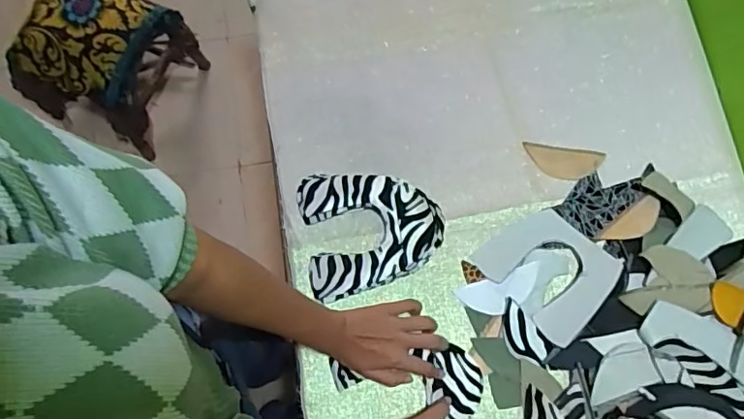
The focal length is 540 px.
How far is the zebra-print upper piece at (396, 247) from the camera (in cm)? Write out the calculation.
Edges: (304, 223), (445, 223)
Real size: about 17.8 cm
Apparent size = 445 - 304 = 141 px
Distance = focal length * real size / apparent size = 540 * 17.8 / 141 = 68.2 cm
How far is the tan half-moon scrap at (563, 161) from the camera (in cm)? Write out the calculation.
Edges: (523, 146), (605, 157)
Real size: about 11.0 cm
Apparent size = sqrt((605 - 523)^2 + (157 - 146)^2) = 83 px
Distance = focal length * real size / apparent size = 540 * 11.0 / 83 = 71.6 cm
